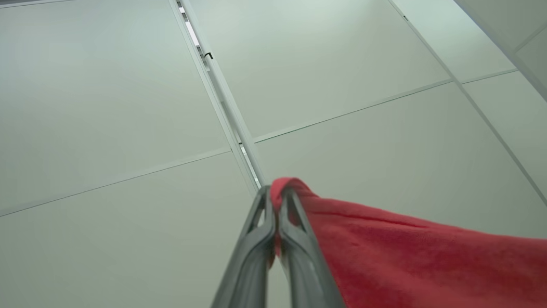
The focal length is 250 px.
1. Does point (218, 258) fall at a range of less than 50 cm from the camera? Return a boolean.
False
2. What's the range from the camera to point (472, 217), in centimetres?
85.5 cm.
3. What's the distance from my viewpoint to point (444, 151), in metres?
0.977 m.
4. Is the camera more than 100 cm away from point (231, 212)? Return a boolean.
False
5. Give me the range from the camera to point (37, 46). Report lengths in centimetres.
82.6 cm.
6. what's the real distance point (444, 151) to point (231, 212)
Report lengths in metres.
0.860 m.
